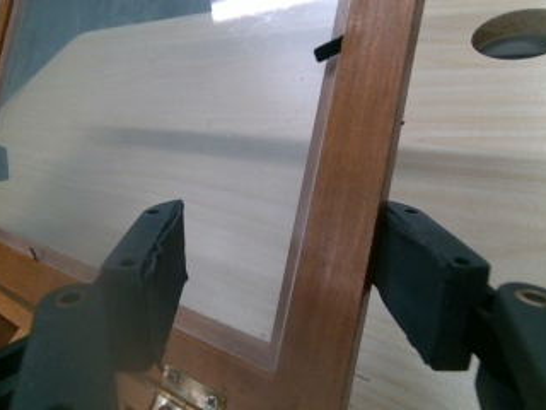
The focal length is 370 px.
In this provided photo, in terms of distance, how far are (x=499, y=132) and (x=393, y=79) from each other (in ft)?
0.438

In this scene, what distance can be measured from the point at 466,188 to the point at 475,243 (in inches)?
1.17

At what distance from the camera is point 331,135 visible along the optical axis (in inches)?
3.68

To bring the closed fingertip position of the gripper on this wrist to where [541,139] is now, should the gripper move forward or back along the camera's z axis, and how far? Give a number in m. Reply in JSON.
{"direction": "forward", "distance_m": 0.071}

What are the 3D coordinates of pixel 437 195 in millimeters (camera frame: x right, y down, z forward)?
(78, -4, 183)

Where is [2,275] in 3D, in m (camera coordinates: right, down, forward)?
(-0.135, 0.036, 0.175)

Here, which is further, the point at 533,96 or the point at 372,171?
the point at 533,96

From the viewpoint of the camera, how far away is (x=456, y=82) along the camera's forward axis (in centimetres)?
22.4

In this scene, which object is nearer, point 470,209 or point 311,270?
point 311,270

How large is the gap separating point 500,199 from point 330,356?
130 millimetres

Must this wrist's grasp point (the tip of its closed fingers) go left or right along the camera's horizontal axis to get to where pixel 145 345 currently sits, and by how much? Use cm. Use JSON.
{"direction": "left", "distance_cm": 2.7}

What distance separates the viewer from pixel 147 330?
0.072m

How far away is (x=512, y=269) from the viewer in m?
0.153

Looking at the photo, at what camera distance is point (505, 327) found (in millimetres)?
61

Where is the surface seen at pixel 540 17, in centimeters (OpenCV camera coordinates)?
(16.0, -11.3, 23.4)

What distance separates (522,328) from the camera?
0.059 meters

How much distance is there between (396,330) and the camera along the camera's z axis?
0.153 m

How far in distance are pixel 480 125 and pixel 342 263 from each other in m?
0.156

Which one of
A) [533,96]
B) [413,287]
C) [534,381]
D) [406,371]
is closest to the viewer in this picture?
[534,381]

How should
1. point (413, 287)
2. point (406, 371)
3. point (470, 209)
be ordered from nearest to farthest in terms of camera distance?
point (413, 287), point (406, 371), point (470, 209)

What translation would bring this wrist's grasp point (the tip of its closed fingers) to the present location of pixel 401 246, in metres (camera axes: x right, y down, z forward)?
(0.027, 0.003, -0.031)

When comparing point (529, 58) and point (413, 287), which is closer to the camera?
point (413, 287)

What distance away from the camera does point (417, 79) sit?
0.775ft

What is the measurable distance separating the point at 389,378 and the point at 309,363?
0.073m

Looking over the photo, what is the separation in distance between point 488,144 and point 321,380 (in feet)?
0.524

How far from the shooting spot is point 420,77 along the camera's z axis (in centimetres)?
23.6

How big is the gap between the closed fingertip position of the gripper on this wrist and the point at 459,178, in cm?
11.7
